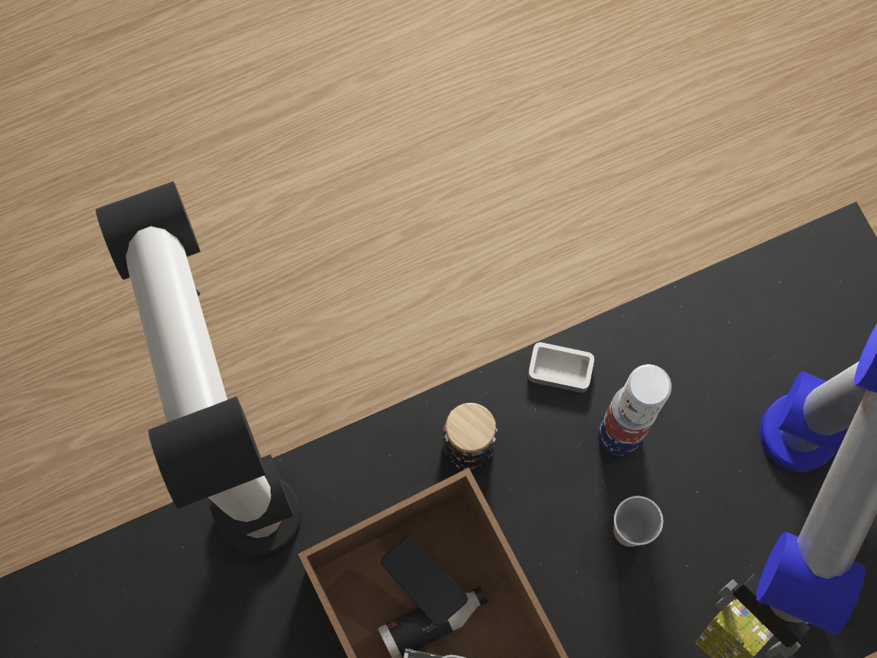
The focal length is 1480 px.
what depth is the bottle at (422, 629) at
237 centimeters
The phone at (424, 580) closer than 100 centimeters to the lens? Reply YES or NO.
NO
Need depth of the jar at (469, 436) from the camera.
237 centimeters
Does the surface at (153, 608) lie beyond 120 centimeters of the camera? Reply YES or NO.
YES
Let me know the depth of the can at (644, 394).
220 centimeters
How far into the scene is the surface at (327, 605), counting from the camera?
228 centimeters
Depth reading at the surface at (710, 650)?
231 centimeters
